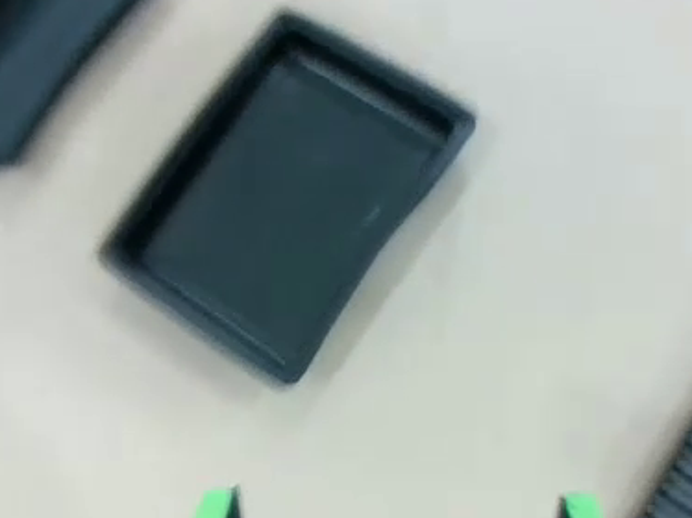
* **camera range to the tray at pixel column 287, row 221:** 15.3 inches
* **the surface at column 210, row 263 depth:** 15.2 inches
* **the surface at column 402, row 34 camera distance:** 16.2 inches
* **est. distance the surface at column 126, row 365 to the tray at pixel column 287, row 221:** 5.1 inches
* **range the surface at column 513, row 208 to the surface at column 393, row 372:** 4.7 inches
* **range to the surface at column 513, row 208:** 15.1 inches
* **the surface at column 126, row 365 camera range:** 15.1 inches
